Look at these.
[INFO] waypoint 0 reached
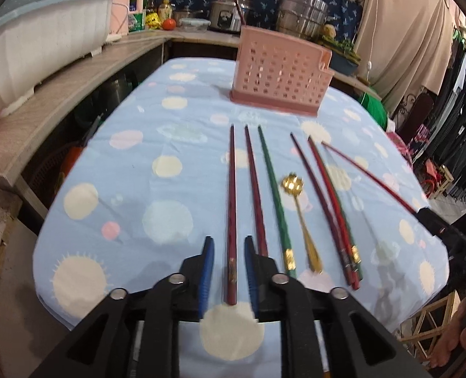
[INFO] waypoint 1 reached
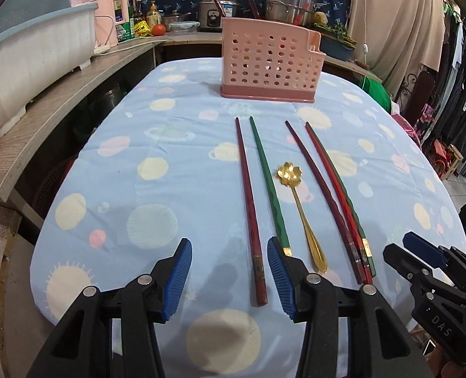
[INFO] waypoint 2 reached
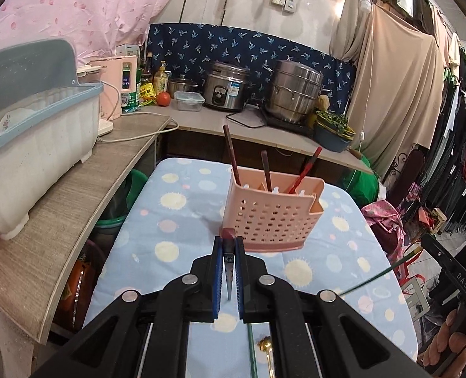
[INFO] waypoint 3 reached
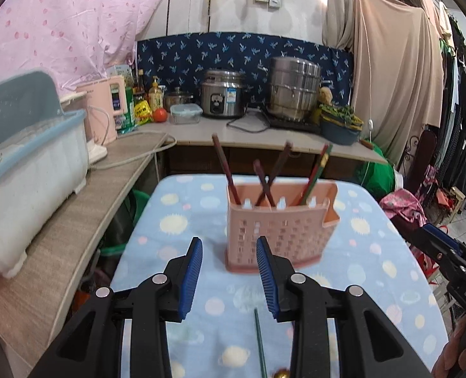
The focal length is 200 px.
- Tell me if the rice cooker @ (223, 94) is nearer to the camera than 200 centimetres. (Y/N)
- Y.
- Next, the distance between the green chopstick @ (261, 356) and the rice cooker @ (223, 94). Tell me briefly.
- Approximately 99 centimetres.
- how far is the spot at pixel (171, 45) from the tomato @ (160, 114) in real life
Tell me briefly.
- About 54 centimetres, straight-line.
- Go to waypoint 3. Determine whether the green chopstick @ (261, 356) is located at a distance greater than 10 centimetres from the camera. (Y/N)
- Y.
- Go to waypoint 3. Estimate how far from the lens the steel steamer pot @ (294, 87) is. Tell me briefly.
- Its depth is about 80 centimetres.
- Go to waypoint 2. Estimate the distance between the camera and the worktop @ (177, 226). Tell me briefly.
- Somewhere near 39 centimetres.
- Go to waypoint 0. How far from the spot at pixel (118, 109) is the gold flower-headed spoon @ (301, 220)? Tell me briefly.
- approx 33 centimetres
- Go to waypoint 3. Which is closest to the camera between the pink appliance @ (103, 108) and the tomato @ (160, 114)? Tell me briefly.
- The pink appliance, by the look of it.
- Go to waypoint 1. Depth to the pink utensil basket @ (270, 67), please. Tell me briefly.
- Roughly 28 centimetres.
